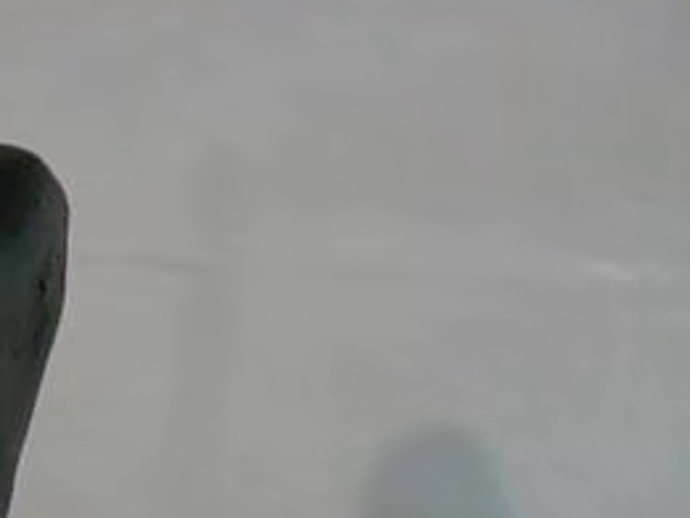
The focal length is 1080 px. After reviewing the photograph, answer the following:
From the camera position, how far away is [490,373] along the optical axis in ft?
0.635

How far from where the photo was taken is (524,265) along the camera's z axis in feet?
0.703

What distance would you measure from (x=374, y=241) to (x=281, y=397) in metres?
0.045

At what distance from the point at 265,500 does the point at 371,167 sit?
3.55 inches

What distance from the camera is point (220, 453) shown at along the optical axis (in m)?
0.182

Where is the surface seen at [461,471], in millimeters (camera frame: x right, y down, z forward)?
(19, 34, 178)

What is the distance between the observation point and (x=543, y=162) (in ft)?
0.787

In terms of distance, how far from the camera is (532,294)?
0.208 meters

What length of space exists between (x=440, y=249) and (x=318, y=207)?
0.029 meters

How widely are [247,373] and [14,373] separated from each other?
0.110 m

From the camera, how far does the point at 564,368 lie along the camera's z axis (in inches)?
7.62

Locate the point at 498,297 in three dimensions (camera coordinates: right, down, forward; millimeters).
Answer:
(29, 7, 208)

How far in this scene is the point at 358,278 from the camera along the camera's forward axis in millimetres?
214

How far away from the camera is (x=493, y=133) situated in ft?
0.816

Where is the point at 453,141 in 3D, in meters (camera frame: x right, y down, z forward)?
(0.025, -0.027, 0.248)

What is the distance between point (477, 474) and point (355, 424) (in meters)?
0.022

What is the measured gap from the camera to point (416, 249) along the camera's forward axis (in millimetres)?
219
